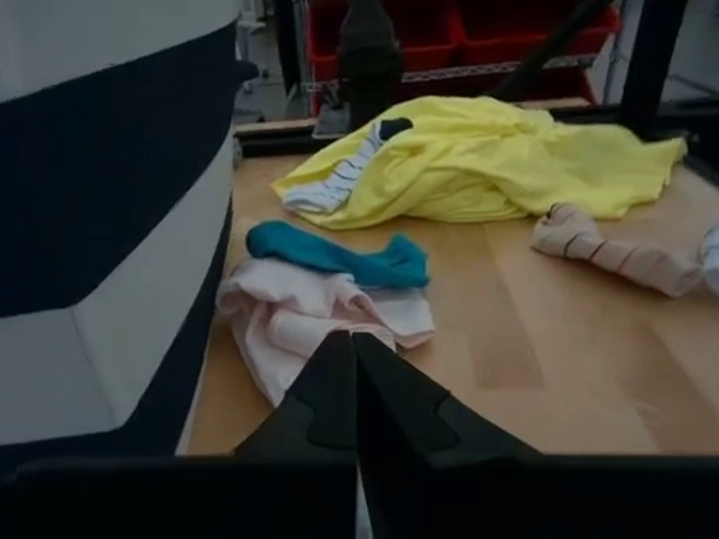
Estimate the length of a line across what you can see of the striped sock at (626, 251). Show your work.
Actual size ≈ 13.6 cm
Opposite edges: (538, 222), (701, 277)
Size in the image = √((701 - 538)² + (277 - 222)²) = 172 px
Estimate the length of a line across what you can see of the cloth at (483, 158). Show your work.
Actual size ≈ 36.9 cm
Opposite edges: (368, 163), (684, 151)
Size in the image = √((684 - 368)² + (163 - 151)²) = 316 px
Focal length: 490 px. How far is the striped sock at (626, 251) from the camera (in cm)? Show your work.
Depth = focal length · actual size / size in the image = 490 · 13.6 / 172 = 38.7 cm
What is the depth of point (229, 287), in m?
0.348
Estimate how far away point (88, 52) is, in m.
0.149
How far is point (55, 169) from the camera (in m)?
0.146
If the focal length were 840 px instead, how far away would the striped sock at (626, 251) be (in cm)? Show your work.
Depth = focal length · actual size / size in the image = 840 · 13.6 / 172 = 66.4 cm
